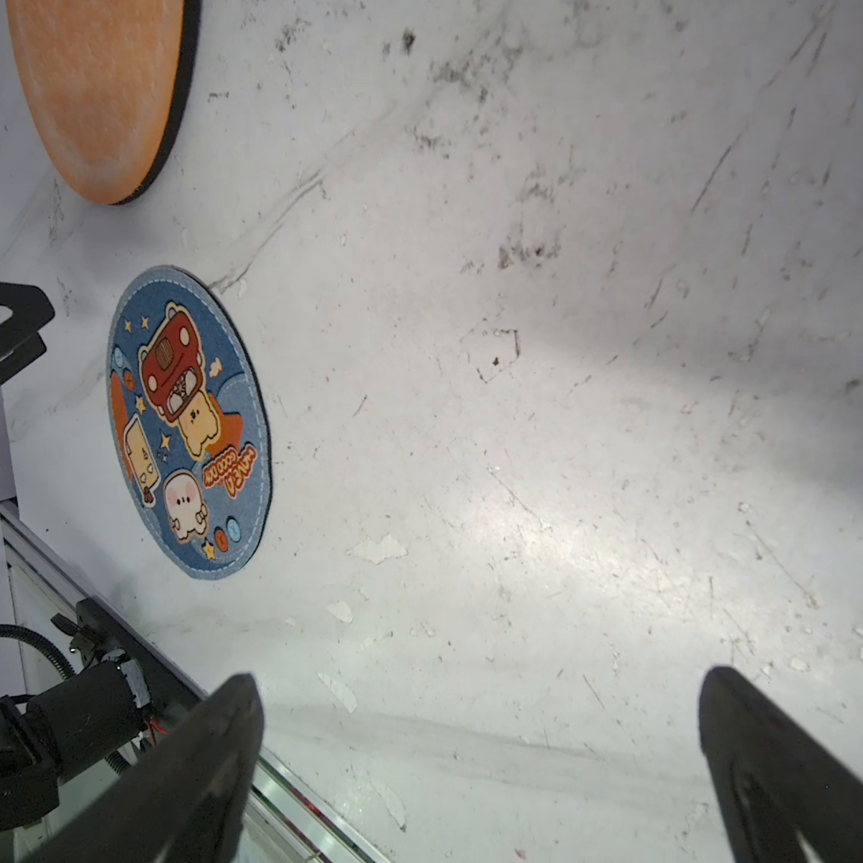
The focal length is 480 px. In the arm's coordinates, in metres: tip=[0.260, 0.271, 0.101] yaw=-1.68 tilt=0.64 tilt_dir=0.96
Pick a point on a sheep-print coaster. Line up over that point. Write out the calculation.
Sheep-print coaster: pixel (190, 423)
Where the gripper would land: (616, 546)
Offset right in the image ~ -0.261 m
Offset up in the image ~ 0.016 m
Image right, in the arm's axes = (cos(yaw), sin(yaw)) = (cos(-1.68), sin(-1.68)) = (-0.109, -0.994)
Image up, in the arm's axes = (-sin(yaw), cos(yaw)) = (0.994, -0.109)
Move = offset right * image right + offset up * image up = -0.261 * (-0.109, -0.994) + 0.016 * (0.994, -0.109) = (0.044, 0.258) m
New position = tip + move = (0.260, 0.271) + (0.044, 0.258) = (0.304, 0.529) m
Length of the move = sqrt(0.044**2 + 0.258**2) = 0.262 m
Lined up to begin with (within 0.02 m)? 0.262 >= 0.02, so no
